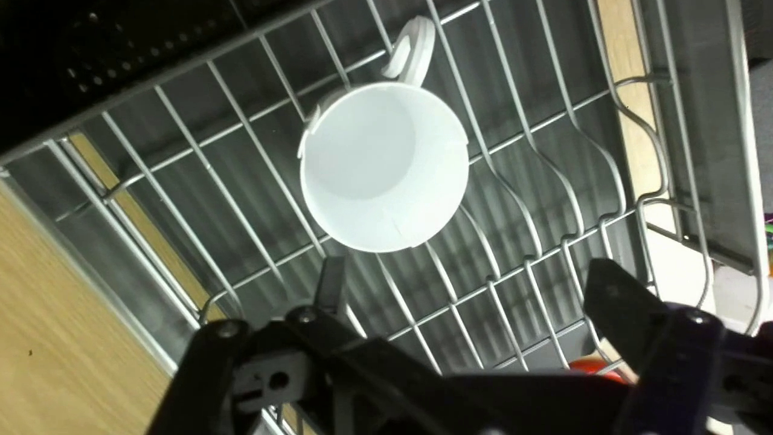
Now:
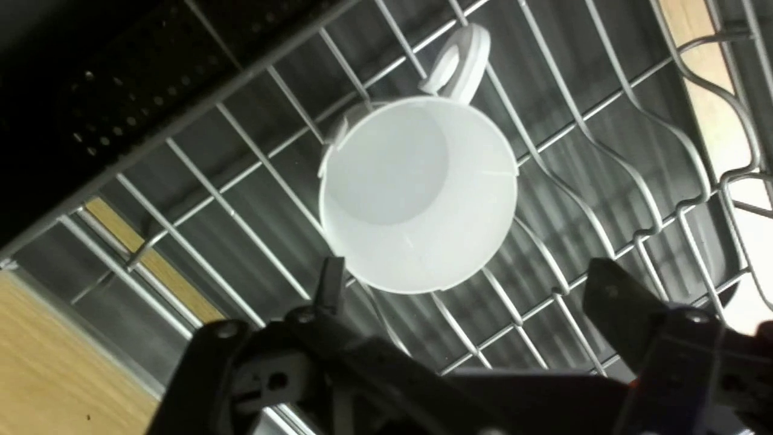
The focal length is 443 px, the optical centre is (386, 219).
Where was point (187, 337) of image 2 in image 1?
[151, 273]
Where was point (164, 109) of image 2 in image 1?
[158, 60]
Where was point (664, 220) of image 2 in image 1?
[588, 229]
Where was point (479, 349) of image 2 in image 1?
[417, 326]
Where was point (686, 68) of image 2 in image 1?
[620, 101]
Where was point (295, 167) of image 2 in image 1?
[272, 134]
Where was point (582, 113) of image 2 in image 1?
[530, 126]
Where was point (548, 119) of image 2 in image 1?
[501, 127]
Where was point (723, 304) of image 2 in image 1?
hidden
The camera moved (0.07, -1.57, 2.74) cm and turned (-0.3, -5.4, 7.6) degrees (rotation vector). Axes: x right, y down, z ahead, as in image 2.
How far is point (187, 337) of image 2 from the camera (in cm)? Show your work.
In image 1: (151, 273)
Lens distortion: small
Without the rotation = (151, 273) rotated by (0.3, 5.4, -7.6) degrees = (211, 295)
Parallax in y = 295 - 337 = -42 px
Pixels from centre = 295 - 219 = 76 px
Depth = (focal length × move down - pixels from centre × move ahead) / parallax = (443 × (-1.57) - 76 × 2.74) / (-42) = (-695.51 - 208.24) / (-42) = -903.75 / (-42) = 21.5 cm
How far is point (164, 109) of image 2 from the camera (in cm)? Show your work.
In image 1: (158, 60)
Lens distortion: small
Without the rotation = (158, 60) rotated by (0.3, 5.4, -7.6) degrees = (190, 92)
Parallax in x = 190 - 164 = 26 px
Pixels from centre = 190 - 386 = -196 px
Depth = (focal length × move right - pixels from centre × move ahead) / parallax = (443 × 0.07 - (-196) × 2.74) / 26 = (31.01 - (-537.04)) / 26 = 568.05 / 26 = 21.8 cm
